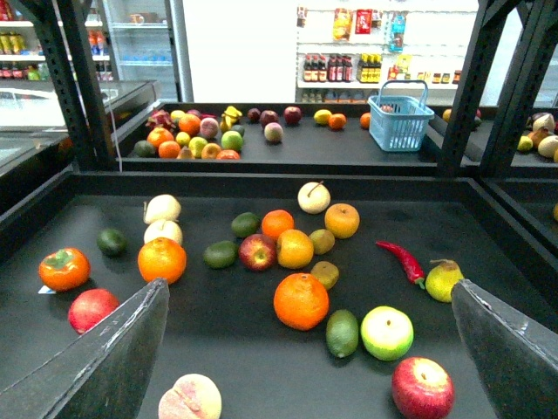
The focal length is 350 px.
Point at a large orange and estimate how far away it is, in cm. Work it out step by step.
Position in the image: (301, 301)
Edges: (281, 282), (321, 321)
Apparent size = √((321 − 281)² + (321 − 282)²) = 56 px
Real size ≈ 9.6 cm
Distance = focal length × real size / apparent size = 350 × 9.6 / 56 = 60.0 cm
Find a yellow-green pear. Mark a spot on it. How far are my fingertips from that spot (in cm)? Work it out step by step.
Where the fingertips would meet: pixel (306, 291), depth ≈ 10.0 cm
Yellow-green pear: pixel (444, 279), depth ≈ 64.7 cm
Forward = object depth − fingertip depth = 64.7 − 10.0 = 54.7 cm
Right of the fingertips ≈ 30.1 cm
Down from the fingertips ≈ 10.1 cm
Total distance = √(forward² + right² + down²) = √(54.7² + 30.1² + 10.1²) = 63.2 cm
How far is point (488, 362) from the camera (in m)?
0.085
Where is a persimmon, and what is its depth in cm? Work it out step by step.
Position in the image: (64, 268)
Edges: (56, 252), (74, 288)
Apparent size = √((74 − 56)² + (288 − 252)²) = 40 px
Real size ≈ 7.9 cm
Distance = focal length × real size / apparent size = 350 × 7.9 / 40 = 69.1 cm
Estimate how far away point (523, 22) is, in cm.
96.6
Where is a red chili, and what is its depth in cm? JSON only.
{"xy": [411, 264], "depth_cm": 73.2}
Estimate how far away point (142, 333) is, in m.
0.083
